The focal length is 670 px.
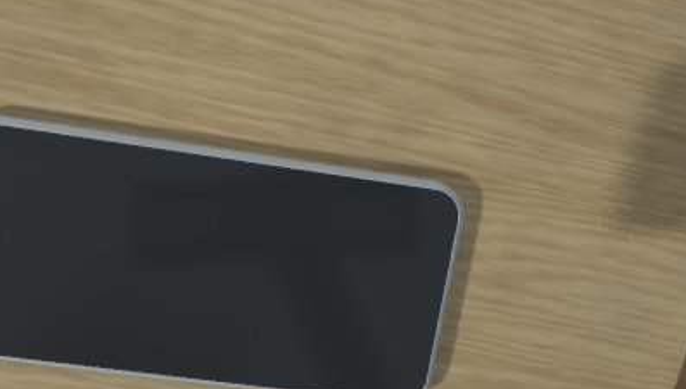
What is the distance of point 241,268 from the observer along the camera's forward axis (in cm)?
20.1

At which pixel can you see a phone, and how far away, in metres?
(192, 261), 0.199 metres

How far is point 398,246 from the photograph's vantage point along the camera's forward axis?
20.4cm

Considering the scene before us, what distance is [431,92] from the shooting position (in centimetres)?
20.4

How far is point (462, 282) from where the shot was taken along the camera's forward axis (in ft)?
0.71

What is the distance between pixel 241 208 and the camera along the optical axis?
0.20 meters

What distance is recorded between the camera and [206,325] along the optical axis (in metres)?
0.20
